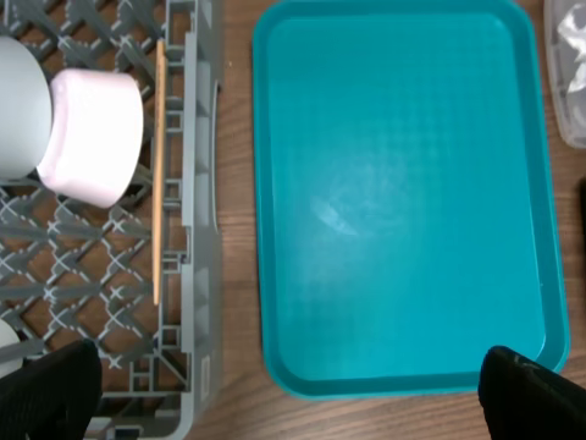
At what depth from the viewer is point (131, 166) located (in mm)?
311

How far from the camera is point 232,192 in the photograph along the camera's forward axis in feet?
1.352

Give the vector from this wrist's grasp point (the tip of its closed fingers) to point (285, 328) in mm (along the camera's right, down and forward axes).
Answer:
(-7, 74, 301)

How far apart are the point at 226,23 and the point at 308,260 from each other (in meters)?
0.272

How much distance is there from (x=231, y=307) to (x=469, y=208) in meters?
0.266

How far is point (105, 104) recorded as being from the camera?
0.301 m

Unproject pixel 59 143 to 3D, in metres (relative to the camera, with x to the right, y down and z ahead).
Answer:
(-0.180, -0.059, 0.303)

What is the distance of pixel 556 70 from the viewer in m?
0.427

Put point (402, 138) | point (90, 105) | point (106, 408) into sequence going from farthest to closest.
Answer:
point (402, 138)
point (106, 408)
point (90, 105)

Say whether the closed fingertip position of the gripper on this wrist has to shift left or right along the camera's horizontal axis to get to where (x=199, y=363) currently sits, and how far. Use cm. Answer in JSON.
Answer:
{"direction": "left", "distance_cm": 7.2}

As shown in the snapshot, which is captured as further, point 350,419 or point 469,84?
point 469,84

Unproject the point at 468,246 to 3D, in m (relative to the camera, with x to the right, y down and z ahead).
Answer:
(0.181, 0.027, 0.410)

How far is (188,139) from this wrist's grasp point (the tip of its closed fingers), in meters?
0.251

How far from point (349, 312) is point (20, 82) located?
13.54 inches

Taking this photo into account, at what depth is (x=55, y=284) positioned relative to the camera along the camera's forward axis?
389mm

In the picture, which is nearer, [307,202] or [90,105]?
[90,105]

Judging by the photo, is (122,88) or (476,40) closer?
(122,88)

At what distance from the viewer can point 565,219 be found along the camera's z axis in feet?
1.367

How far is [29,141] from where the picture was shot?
0.304 m

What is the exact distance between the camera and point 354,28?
0.433 meters

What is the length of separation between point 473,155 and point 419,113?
0.073 meters

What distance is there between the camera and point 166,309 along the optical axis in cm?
38.7

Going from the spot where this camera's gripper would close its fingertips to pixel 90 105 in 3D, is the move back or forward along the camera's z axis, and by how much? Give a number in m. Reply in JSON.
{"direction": "forward", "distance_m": 0.203}

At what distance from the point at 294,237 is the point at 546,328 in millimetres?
272

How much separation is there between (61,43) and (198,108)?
12.1 cm

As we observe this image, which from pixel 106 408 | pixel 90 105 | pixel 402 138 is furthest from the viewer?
pixel 402 138

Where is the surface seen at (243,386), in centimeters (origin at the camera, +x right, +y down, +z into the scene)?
(-4.9, 16.5, 39.1)
